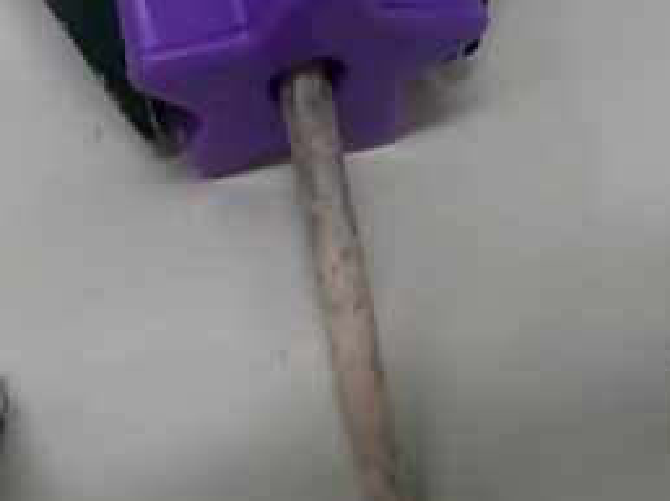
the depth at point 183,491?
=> Around 9.7 cm.
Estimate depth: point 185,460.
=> Around 9.8 cm.
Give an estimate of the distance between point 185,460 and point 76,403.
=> Around 1.2 cm.
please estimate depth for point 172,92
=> Around 9.0 cm.
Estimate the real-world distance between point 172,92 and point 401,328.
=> Around 3.3 cm.
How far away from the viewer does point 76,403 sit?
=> Around 9.9 cm.
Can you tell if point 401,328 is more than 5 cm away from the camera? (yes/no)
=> Yes.
